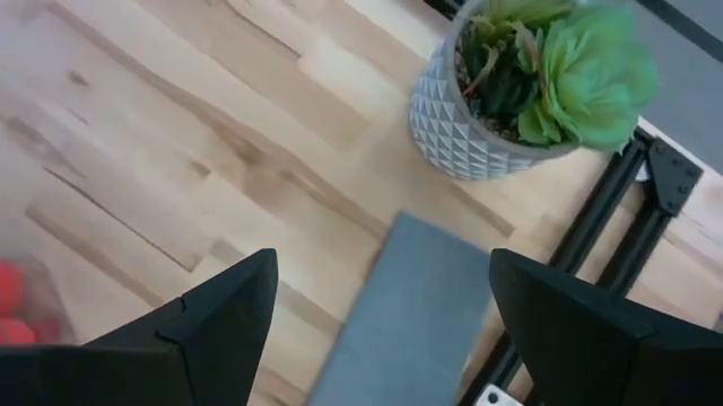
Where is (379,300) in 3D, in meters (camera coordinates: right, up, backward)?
(0.018, -0.094, -0.346)

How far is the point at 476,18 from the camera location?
0.242m

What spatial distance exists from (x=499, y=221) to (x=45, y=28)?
1.578 feet

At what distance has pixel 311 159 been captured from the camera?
0.362m

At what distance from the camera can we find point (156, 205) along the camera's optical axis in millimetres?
344

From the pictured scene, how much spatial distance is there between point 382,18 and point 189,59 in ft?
0.652

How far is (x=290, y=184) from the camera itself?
35.8cm

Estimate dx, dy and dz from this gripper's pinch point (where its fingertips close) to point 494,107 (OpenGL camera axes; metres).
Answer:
(0.074, 0.077, -0.121)

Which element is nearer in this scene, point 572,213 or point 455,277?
point 455,277

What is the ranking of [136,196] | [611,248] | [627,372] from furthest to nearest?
[611,248], [136,196], [627,372]

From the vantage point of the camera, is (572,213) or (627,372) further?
(572,213)

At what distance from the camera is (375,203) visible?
0.364 m

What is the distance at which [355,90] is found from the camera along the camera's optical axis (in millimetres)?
372

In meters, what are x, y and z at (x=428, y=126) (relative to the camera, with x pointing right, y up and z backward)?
(0.059, 0.063, -0.313)

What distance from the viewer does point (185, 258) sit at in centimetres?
34.3

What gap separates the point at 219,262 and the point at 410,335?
191mm

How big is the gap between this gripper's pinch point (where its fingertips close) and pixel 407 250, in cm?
24.6

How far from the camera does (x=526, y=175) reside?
38.2cm

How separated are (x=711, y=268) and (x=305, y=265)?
1.406ft

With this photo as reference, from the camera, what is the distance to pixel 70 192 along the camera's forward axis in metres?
0.338

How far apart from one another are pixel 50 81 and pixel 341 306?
34.9 cm

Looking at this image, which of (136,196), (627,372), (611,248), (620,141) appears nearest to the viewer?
(627,372)

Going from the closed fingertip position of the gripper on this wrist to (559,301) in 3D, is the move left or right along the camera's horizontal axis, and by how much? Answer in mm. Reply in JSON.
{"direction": "right", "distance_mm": 32}

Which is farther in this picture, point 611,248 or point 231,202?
point 611,248

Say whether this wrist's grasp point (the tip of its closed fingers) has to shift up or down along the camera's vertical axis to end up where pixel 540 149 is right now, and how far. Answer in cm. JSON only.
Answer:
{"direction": "up", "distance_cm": 5.3}

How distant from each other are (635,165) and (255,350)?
434 mm

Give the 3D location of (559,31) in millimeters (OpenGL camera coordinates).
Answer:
(120, 102, -219)
